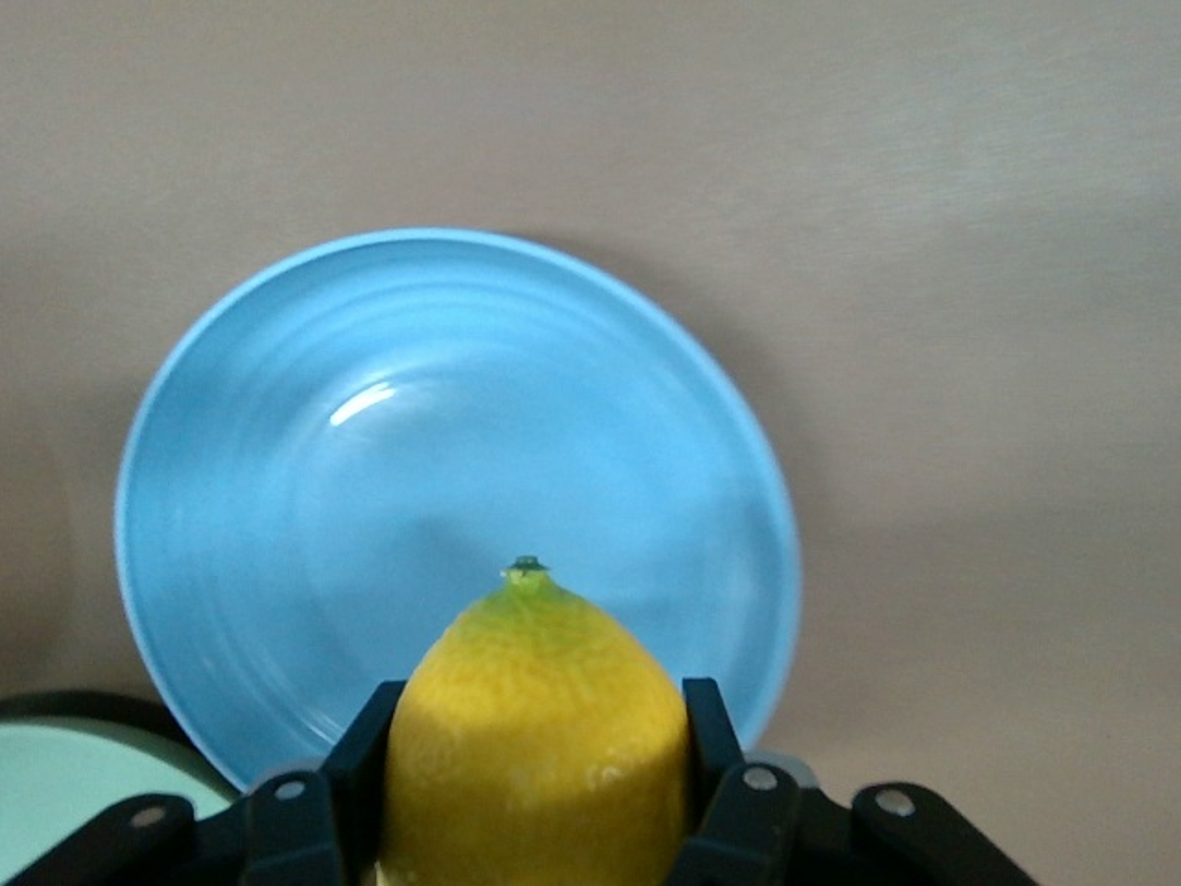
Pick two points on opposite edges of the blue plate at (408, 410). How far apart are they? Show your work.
Physical size ≈ 19.0 cm
Opposite edges: (116, 525), (778, 469)
Size in pixels = √((778 - 116)² + (525 - 469)²) = 664 px
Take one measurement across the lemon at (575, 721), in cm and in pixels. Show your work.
Physical size ≈ 5.1 cm
Opposite edges: (393, 721), (685, 721)
Size in pixels = 685 - 393 = 292 px
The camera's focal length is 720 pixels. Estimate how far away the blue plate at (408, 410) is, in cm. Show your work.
Distance = focal length · physical size / size in pixels = 720 · 19.0 / 664 = 20.6 cm
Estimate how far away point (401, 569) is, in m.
0.225
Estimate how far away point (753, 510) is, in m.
0.198
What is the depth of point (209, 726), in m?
0.223
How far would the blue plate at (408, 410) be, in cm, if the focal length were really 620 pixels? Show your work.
Distance = focal length · physical size / size in pixels = 620 · 19.0 / 664 = 17.7 cm
